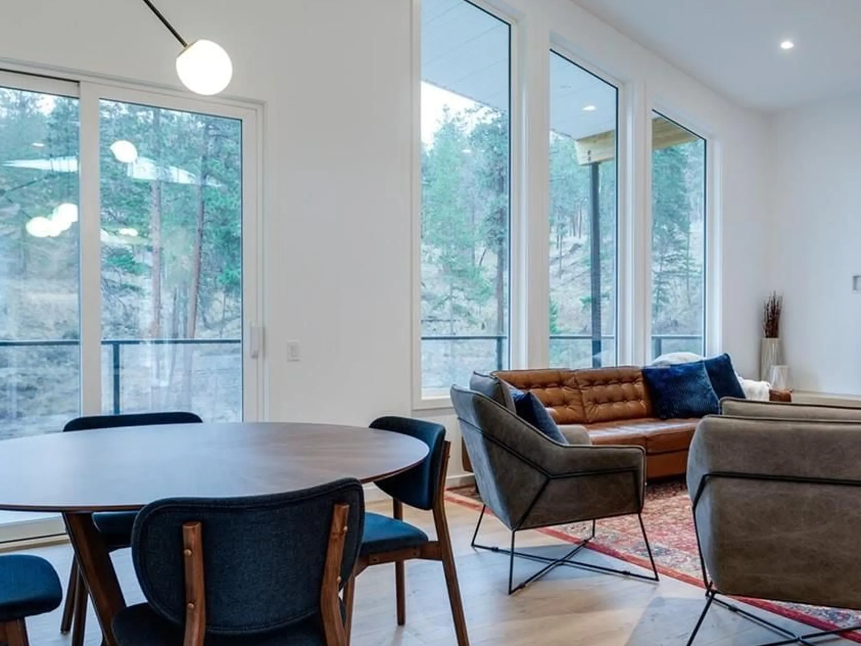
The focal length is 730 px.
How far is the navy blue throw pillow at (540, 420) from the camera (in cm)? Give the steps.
Edges: (515, 392), (565, 443)
Real span ≈ 33.8 cm
Span in pixels = √((565 − 515)² + (443 − 392)²) = 71 px
Distance from the camera = focal length × real span ÷ span in pixels = 730 × 33.8 ÷ 71 = 347.5 cm
